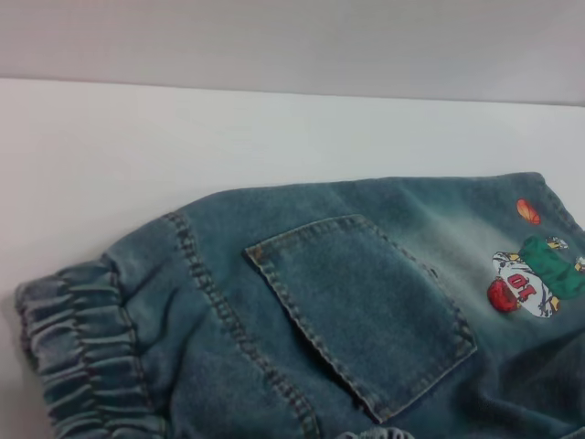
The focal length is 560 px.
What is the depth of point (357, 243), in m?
0.367
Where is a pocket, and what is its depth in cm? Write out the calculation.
Position in the image: (375, 311)
Opposite edges: (305, 225), (434, 384)
Apparent span = √((434 − 305)² + (384 − 225)²) = 205 px
True span ≈ 12.1 cm
Depth = focal length × true span / apparent span = 560 × 12.1 / 205 = 33.1 cm
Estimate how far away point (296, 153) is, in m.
0.411
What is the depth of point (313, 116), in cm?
45.1
